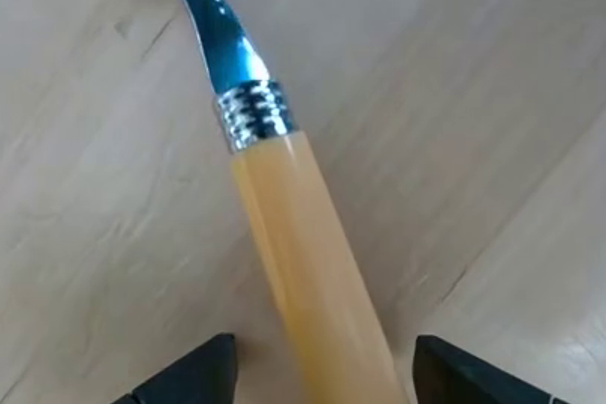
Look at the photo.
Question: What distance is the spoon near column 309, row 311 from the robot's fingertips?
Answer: 0.025 meters away.

